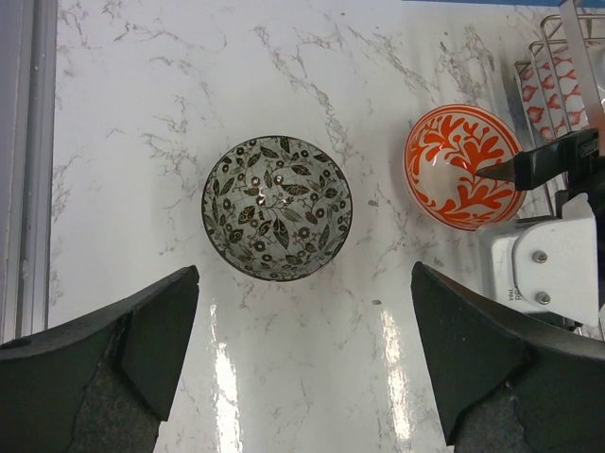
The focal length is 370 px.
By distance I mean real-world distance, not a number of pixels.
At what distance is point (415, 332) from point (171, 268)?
22.8 cm

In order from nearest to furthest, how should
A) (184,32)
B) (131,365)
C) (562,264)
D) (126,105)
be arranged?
(131,365)
(562,264)
(126,105)
(184,32)

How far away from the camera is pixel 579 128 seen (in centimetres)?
34.5

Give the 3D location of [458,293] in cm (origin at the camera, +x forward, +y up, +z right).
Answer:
(10.9, -1.9, 4.4)

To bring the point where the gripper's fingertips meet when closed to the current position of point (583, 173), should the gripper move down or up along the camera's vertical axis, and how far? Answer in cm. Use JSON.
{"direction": "up", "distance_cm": 4.9}

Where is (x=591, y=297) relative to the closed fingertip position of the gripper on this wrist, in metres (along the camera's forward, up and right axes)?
(0.012, -0.012, 0.126)

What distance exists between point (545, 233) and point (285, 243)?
8.22 inches

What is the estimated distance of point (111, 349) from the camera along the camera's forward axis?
0.084 metres

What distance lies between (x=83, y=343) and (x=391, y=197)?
1.052 ft

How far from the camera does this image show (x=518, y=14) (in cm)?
43.1

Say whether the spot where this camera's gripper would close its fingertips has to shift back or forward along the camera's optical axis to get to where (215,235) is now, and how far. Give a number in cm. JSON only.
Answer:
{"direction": "forward", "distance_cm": 13.3}

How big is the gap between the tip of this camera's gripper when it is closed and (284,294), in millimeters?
189

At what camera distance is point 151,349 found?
0.105 m

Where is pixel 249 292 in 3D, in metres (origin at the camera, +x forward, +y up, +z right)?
(0.329, -0.057, -0.052)

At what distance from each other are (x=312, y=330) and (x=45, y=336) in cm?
26.6

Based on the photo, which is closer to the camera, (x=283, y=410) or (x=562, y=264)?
(x=562, y=264)

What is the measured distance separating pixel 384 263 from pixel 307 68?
213 mm

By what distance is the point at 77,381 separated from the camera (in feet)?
0.237

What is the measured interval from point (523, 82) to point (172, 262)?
0.387 m

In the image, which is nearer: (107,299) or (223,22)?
(107,299)

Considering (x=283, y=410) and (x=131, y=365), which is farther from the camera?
(x=283, y=410)

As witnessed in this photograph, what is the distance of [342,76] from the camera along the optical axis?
383 millimetres

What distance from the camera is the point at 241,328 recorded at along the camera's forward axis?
32.2 centimetres

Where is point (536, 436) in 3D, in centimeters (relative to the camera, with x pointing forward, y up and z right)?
(7.1, -4.0, 4.4)

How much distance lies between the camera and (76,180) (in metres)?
0.326

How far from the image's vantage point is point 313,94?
374 millimetres

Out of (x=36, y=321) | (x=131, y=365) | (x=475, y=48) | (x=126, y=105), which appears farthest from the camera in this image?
(x=475, y=48)
